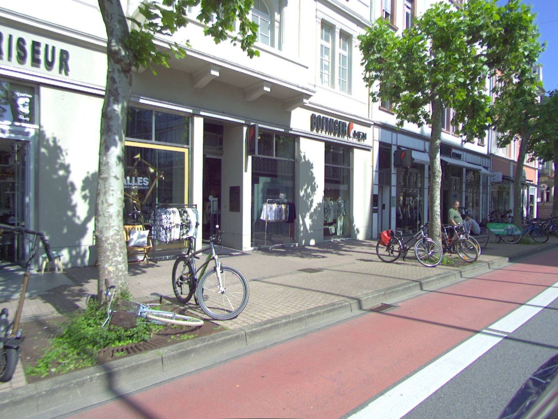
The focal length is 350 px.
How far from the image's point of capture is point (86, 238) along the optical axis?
25.2 feet

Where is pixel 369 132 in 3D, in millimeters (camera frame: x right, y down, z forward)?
(4017, -3313, 15622)

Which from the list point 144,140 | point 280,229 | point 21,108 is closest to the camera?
point 21,108

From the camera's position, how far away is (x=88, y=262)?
7.72 m

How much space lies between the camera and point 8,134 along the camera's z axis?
264 inches

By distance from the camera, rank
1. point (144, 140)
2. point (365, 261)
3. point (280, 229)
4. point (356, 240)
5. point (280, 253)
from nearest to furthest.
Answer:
point (144, 140) → point (365, 261) → point (280, 253) → point (280, 229) → point (356, 240)

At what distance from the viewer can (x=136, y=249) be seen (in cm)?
861

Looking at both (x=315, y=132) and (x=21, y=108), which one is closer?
(x=21, y=108)

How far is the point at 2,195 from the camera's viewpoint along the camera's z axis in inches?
434

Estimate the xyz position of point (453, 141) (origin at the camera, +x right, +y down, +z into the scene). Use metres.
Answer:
(10.97, -4.11, 22.30)

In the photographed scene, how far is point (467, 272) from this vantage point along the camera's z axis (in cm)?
841

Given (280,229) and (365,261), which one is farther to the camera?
(280,229)

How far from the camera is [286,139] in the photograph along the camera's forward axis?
12.9 metres

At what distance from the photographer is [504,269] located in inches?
361

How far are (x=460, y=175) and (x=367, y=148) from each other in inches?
455

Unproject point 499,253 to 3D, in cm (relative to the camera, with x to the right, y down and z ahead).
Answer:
(698, 135, 1132)

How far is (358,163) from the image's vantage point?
15043mm

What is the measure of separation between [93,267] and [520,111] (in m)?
17.8

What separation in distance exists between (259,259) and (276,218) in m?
1.94

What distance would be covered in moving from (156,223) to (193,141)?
2.48 metres

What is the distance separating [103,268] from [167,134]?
512 cm

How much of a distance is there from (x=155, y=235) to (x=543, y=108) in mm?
15321

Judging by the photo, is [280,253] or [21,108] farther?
[280,253]
